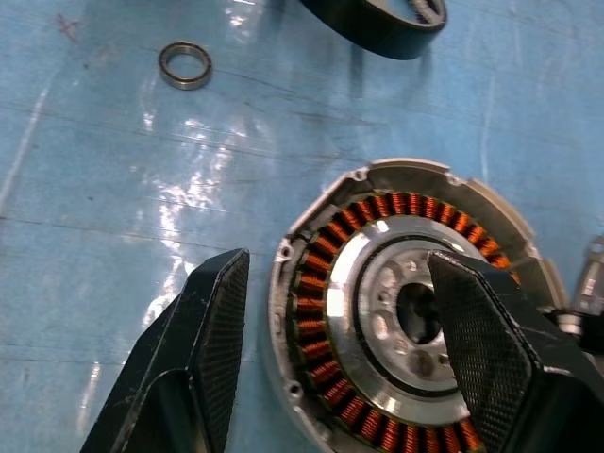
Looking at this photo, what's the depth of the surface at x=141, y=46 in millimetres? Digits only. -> 145
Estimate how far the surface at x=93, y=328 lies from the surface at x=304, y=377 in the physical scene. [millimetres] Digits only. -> 64
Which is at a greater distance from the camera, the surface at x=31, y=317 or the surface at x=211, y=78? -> surface at x=211, y=78
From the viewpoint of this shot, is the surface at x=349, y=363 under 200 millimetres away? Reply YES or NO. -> YES
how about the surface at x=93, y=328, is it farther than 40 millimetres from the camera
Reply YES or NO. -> YES
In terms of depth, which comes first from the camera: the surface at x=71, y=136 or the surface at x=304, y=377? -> surface at x=304, y=377
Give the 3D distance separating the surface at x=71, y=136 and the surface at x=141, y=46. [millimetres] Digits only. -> 47
